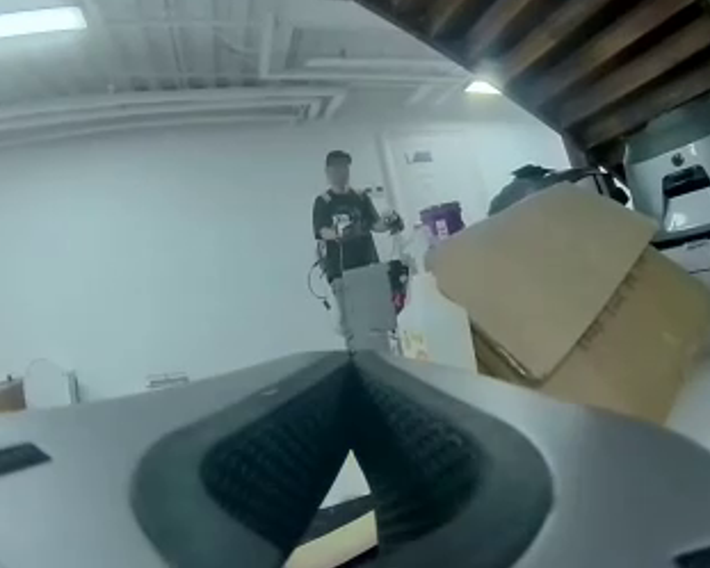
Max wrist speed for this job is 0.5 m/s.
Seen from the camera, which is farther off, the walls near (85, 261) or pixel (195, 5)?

the walls near (85, 261)

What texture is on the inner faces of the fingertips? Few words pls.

Small raised bumps in a grid

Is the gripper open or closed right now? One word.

Closed

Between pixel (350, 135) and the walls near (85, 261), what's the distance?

2.60 metres

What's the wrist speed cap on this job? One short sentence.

The wrist speed is capped at 0.5 m/s.

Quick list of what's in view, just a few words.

Person in a cap, cardboard, purple container, ceiling lights, gripper fingers

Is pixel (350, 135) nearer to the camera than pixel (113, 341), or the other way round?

pixel (113, 341)

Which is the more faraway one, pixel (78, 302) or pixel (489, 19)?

pixel (78, 302)

